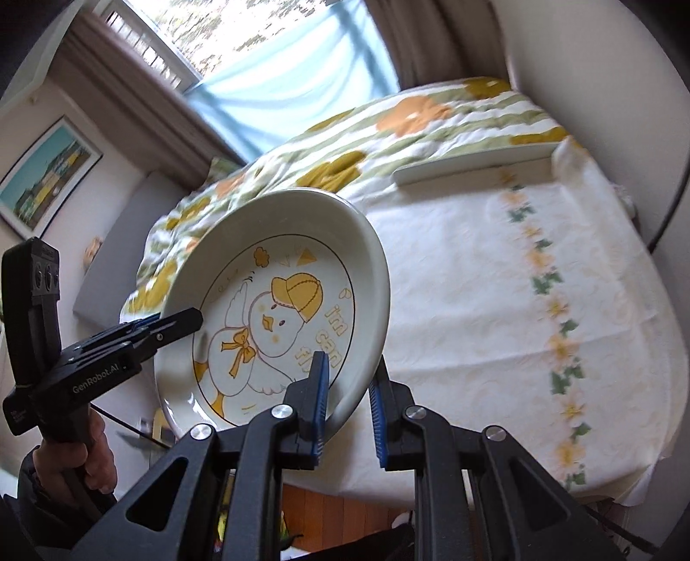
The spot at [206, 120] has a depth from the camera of 119.7 cm.
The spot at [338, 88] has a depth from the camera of 112.7 cm.
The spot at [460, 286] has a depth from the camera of 25.5 cm.
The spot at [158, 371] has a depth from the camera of 15.6 cm.
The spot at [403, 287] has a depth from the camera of 28.8 cm.
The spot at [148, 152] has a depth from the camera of 119.4 cm.
